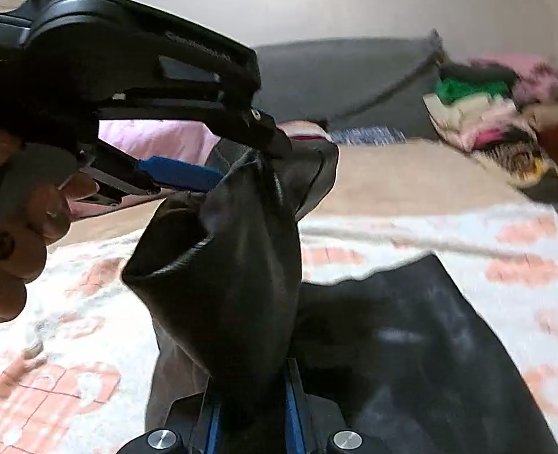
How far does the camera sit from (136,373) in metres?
0.33

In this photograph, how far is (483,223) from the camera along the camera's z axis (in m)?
0.60

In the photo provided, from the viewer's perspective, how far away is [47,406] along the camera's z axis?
10.88 inches

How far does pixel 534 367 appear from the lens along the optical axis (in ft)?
0.85

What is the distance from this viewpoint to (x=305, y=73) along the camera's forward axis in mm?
1932

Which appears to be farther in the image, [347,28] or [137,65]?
[347,28]

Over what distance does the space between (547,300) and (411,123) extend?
1671 mm

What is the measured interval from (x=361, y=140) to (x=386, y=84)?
1.327 ft

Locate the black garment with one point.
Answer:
(234, 292)

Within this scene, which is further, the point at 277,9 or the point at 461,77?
the point at 277,9

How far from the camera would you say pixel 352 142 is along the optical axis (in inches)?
68.82

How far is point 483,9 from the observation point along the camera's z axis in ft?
5.55

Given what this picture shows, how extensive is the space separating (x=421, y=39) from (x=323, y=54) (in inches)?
22.76

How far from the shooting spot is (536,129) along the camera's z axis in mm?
1264

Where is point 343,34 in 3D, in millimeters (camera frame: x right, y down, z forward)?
(398, -1171, 1954)

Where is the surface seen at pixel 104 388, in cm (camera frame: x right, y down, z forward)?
(-17.4, 15.6, 30.6)

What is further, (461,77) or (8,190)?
(461,77)

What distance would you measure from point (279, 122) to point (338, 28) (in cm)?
71.9
